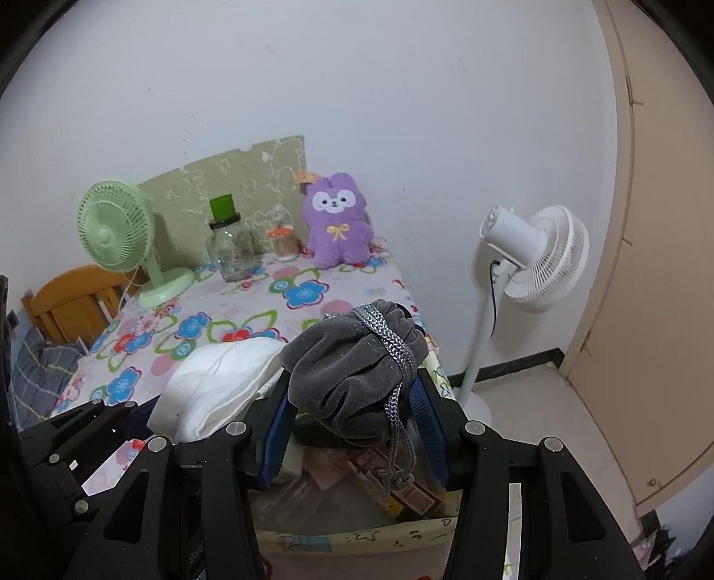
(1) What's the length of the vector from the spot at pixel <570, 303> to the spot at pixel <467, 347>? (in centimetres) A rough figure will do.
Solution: It comes to 50 centimetres.
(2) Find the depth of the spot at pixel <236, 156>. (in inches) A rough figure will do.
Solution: I'd say 21 inches.
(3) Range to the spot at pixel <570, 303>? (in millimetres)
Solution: The spot at pixel <570, 303> sits about 876 millimetres away.
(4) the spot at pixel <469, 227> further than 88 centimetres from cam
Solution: no
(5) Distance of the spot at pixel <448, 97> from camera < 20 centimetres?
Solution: no
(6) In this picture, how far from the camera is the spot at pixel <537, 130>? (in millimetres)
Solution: Somewhere near 528 millimetres.
